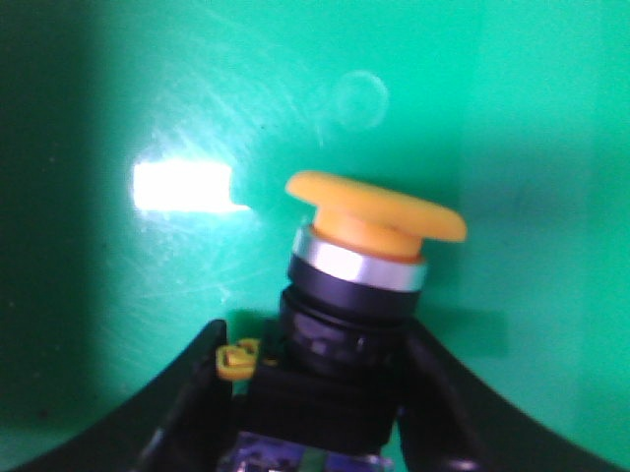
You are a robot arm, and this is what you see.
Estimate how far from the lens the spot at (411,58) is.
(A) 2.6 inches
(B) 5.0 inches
B
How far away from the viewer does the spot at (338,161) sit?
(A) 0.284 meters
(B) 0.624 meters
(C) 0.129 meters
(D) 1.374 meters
C
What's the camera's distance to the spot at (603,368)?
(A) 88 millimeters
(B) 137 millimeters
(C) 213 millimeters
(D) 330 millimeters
B
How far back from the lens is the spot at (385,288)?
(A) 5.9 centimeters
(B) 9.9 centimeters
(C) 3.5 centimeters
B
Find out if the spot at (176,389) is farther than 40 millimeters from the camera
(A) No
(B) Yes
B
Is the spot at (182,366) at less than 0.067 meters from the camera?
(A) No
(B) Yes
A
